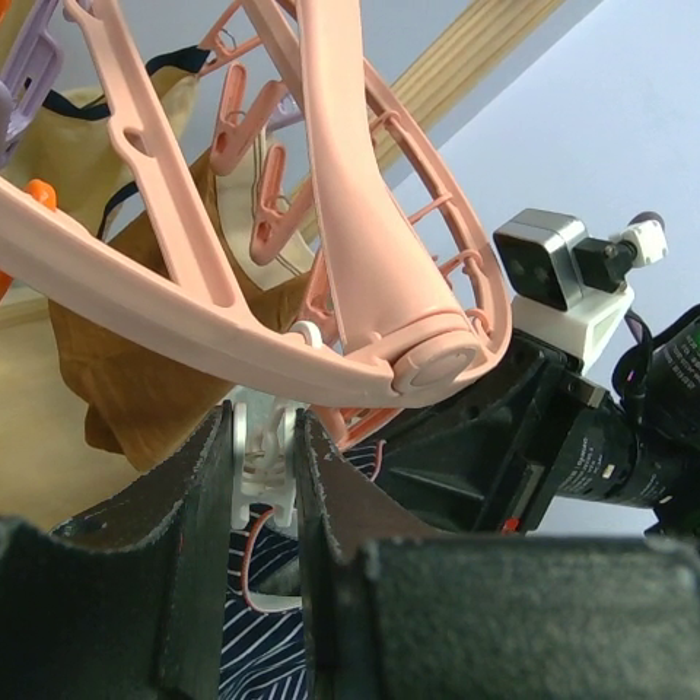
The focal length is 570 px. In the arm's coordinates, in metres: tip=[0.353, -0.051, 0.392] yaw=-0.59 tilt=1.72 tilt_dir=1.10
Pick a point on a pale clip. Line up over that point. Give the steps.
Pale clip: pixel (263, 455)
Where the gripper would land: (266, 421)
Error right in the picture ≈ 0.001 m
Error up in the picture ≈ -0.009 m
Picture right, in the arm's axes = (cos(yaw), sin(yaw)) = (cos(-0.59), sin(-0.59)) = (0.831, -0.556)
Picture up, in the arm's axes = (-sin(yaw), cos(yaw)) = (0.556, 0.831)
Move = error right * picture right + error up * picture up = 0.001 * (0.831, -0.556) + (-0.009) * (0.556, 0.831) = (-0.004, -0.008) m
New position = tip + move = (0.353, -0.051) + (-0.004, -0.008) = (0.349, -0.059) m
Distance to move = sqrt((-0.004)^2 + (-0.008)^2) = 0.009 m
Lined up to begin with (within 0.02 m)? 0.009 < 0.02, so yes
